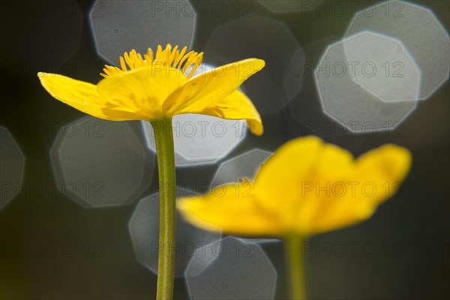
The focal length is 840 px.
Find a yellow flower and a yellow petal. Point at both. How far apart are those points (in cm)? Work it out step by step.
Yellow flower: at (303, 190), depth: about 14.2 cm
Yellow petal: at (362, 190), depth: about 14.1 cm
Difference in the image plane: about 1.0 cm
Depth difference = 14.2 - 14.1 = 0.1 cm
Straight-line distance = sqrt(difference in the image plane^2 + depth difference^2) = sqrt(1.0^2 + 0.1^2) = 1.0 cm
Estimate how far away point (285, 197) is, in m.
0.141
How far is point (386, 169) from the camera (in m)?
0.143
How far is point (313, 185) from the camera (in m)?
0.144
